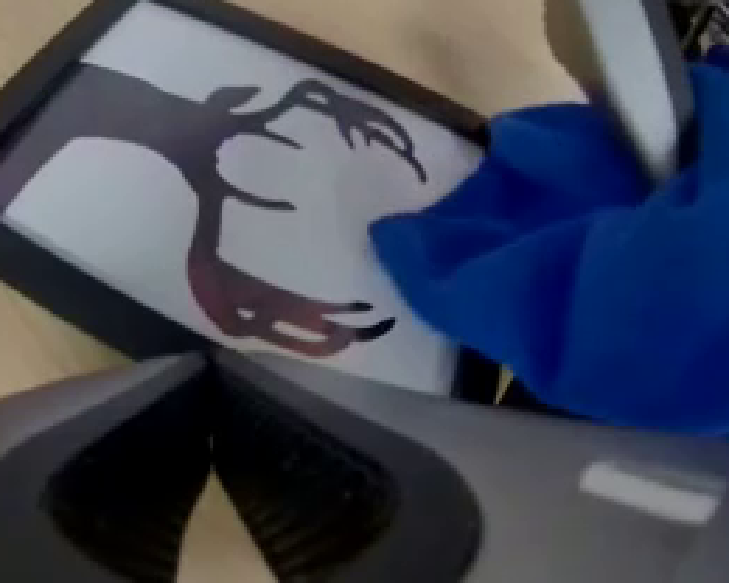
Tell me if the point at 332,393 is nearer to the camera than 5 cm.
no
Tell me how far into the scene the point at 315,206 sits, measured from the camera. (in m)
0.158
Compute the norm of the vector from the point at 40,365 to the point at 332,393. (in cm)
9.0
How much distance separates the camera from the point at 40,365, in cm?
10.8
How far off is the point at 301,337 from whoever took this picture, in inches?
5.7
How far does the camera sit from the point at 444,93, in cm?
22.0
